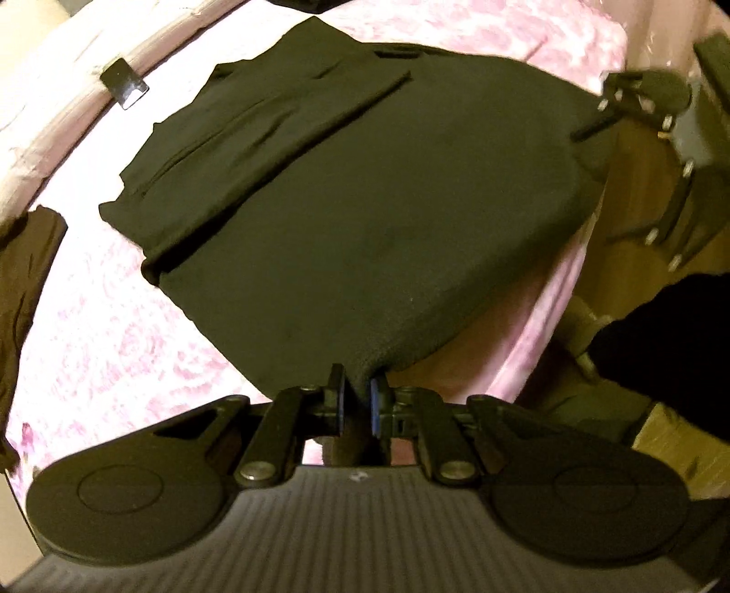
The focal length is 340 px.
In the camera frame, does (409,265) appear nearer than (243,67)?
Yes

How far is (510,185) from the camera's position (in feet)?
0.967

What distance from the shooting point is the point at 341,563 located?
4.0cm

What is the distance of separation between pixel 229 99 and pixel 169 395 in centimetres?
41.6

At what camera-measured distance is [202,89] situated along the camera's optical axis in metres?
0.482

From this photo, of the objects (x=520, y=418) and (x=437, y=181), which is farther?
(x=437, y=181)

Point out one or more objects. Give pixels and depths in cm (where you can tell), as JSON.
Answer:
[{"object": "pink patterned bed", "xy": [114, 346], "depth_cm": 33.1}, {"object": "black garment", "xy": [347, 191], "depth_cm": 32.8}, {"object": "brown garment", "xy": [23, 282]}]

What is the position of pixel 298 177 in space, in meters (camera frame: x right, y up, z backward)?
(-0.069, 0.132, -0.346)

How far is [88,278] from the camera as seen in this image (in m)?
0.383

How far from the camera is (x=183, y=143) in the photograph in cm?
40.4

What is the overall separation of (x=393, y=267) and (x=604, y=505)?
0.833ft

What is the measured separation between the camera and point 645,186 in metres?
0.892

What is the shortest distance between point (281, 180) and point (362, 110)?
13.6 centimetres

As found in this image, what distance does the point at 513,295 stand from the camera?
282 mm

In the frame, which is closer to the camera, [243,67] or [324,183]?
[324,183]

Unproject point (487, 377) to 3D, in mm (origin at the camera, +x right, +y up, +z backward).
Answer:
(103, -64, -265)

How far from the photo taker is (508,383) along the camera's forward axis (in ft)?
0.852

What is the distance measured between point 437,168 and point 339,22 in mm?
490
